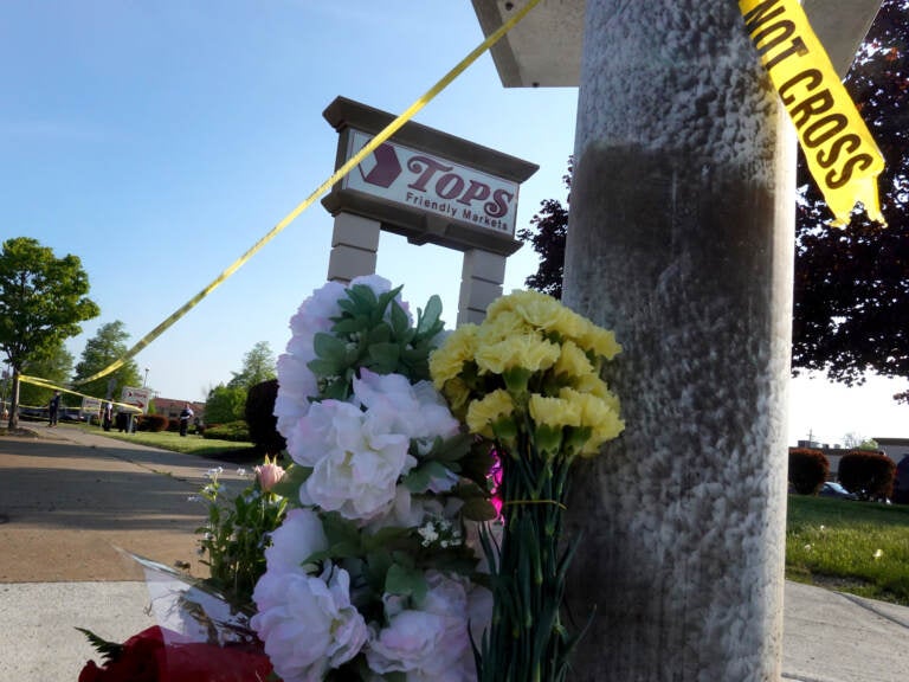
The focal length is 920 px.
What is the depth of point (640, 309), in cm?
76.5
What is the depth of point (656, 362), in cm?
75.7
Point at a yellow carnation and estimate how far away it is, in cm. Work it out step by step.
Position in the image: (517, 354)
Endpoints: (475, 358), (558, 351)
Size in pixels = √((558 − 475)² + (358 − 351)²) = 83 px
Actual size ≈ 6.5 cm
Distance = focal length × actual size / size in pixels = 920 × 6.5 / 83 = 72.0 cm
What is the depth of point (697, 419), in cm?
75.1
